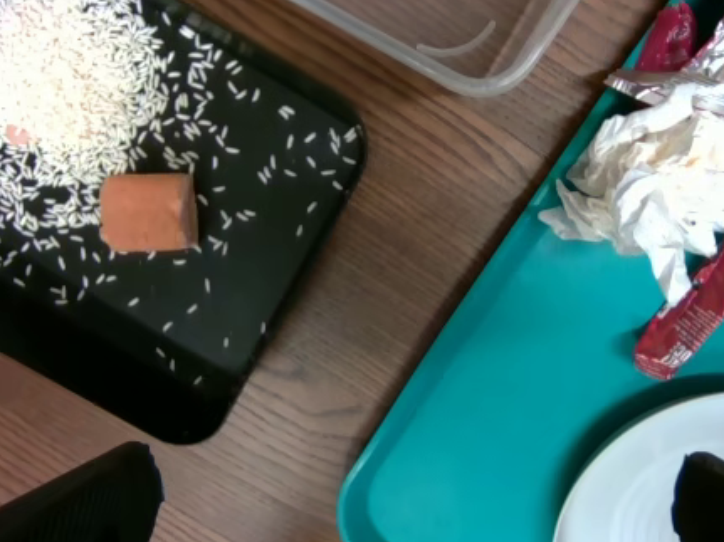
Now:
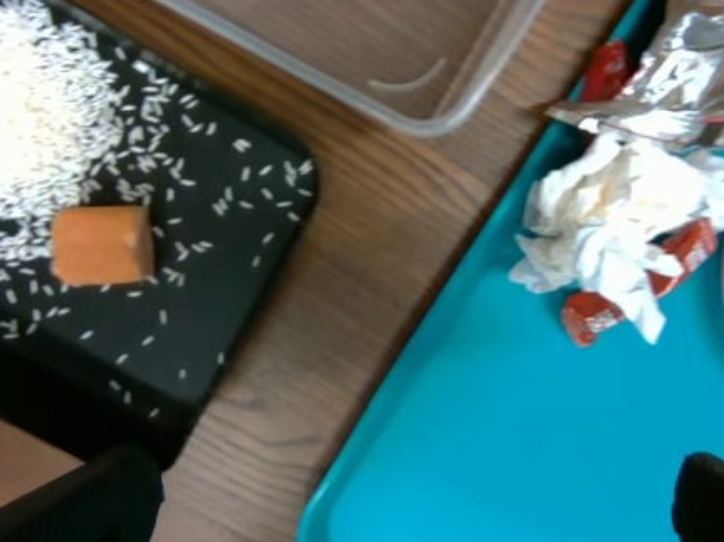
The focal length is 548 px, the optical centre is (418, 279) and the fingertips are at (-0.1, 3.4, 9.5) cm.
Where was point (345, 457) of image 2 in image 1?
[384, 430]
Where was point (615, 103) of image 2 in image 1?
[678, 74]
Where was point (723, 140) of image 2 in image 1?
out of view
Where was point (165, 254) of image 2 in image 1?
[209, 222]
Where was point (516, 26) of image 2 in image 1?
out of view
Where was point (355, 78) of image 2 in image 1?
[404, 40]
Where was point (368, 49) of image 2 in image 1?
[415, 11]
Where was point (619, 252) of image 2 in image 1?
[662, 207]
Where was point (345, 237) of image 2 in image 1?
[389, 206]
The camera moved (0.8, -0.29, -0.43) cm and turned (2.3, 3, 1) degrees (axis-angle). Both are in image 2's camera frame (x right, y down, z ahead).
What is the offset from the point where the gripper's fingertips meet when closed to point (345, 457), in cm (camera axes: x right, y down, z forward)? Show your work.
In image 1: (384, 430)
Lens distortion: small, but the shift is too small to rely on once the turn is undone
Estimated depth: about 28.8 cm
Right of the camera = (x - centre x) * depth / focal length = (345 - 418) * 28.8 / 548 = -3.8 cm
Down from the camera = (y - centre y) * depth / focal length = (457 - 279) * 28.8 / 548 = 9.4 cm
Offset = (right, down, depth) - fingertips = (-3.8, 9.4, 28.8) - (-0.1, 3.4, 9.5) = (-3.7, 6.0, 19.3) cm
Between the fingers? no
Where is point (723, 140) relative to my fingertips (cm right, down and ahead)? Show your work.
In image 1: out of view, so can't triangulate
Estimated depth: about 23.0 cm
Right of the camera = (x - centre x) * depth / focal length = (723 - 418) * 23.0 / 548 = 12.8 cm
Down from the camera = (y - centre y) * depth / focal length = (140 - 279) * 23.0 / 548 = -5.8 cm
Offset = (right, down, depth) - fingertips = (12.8, -5.8, 23.0) - (-0.1, 3.4, 9.5) = (12.9, -9.2, 13.5) cm
Between the fingers? no
